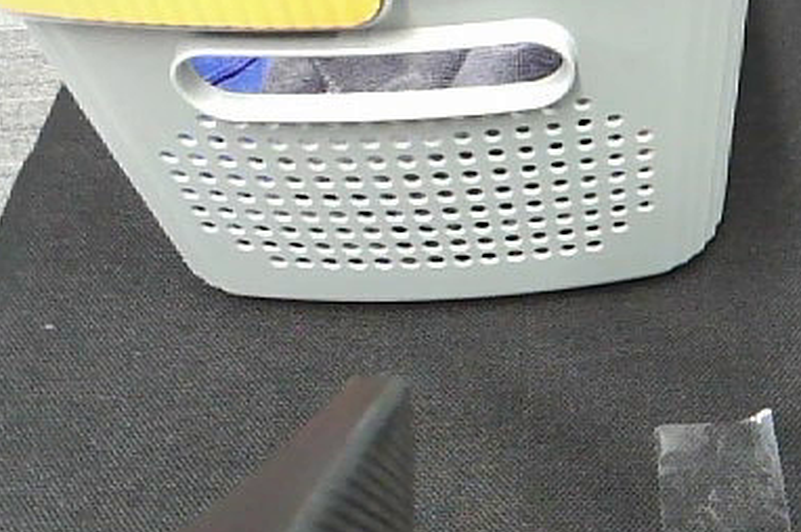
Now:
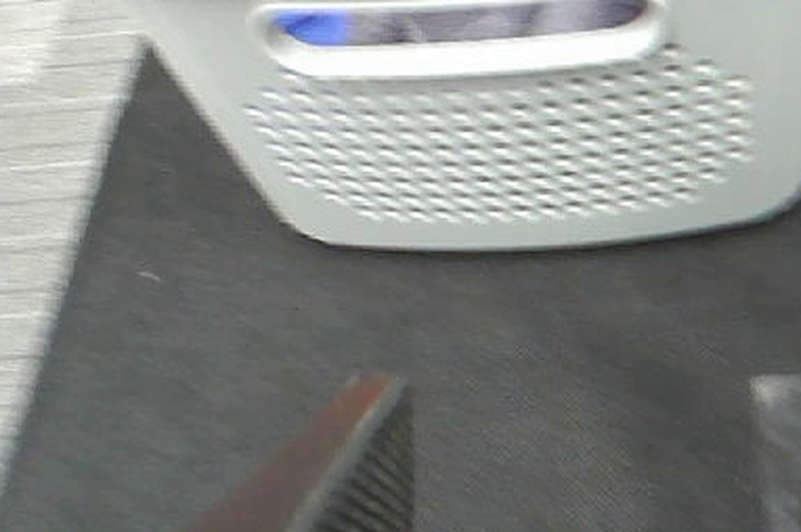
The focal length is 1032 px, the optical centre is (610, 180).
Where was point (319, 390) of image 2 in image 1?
[222, 441]
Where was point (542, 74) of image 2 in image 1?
[455, 123]
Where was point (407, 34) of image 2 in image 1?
[325, 84]
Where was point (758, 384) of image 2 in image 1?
[659, 433]
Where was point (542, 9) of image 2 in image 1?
[456, 61]
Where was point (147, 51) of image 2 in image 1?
[62, 105]
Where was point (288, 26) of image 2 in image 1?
[206, 73]
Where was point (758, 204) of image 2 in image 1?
[660, 257]
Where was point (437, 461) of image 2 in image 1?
hidden
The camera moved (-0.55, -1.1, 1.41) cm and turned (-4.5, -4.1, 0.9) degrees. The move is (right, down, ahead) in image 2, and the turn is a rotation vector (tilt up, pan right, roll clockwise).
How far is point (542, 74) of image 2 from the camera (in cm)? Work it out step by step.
In image 1: (455, 123)
Lens distortion: small
Without the rotation = (455, 123) rotated by (4.5, 4.1, -0.9) degrees = (528, 44)
Shift in y = 44 - 74 = -30 px
Pixels from centre = 44 - 180 = -136 px
Depth = (focal length * move down - pixels from centre * move ahead) / shift = (1032 * (-1.1) - (-136) * 1.41) / (-30) = (-1135.2 - (-191.76)) / (-30) = -943.44 / (-30) = 31.4 cm
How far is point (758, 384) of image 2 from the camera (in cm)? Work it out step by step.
In image 1: (659, 433)
Lens distortion: small
Without the rotation = (659, 433) rotated by (4.5, 4.1, -0.9) degrees = (735, 348)
Shift in y = 348 - 384 = -36 px
Pixels from centre = 348 - 180 = 168 px
Depth = (focal length * move down - pixels from centre * move ahead) / shift = (1032 * (-1.1) - 168 * 1.41) / (-36) = (-1135.2 - 236.88) / (-36) = -1372.08 / (-36) = 38.1 cm
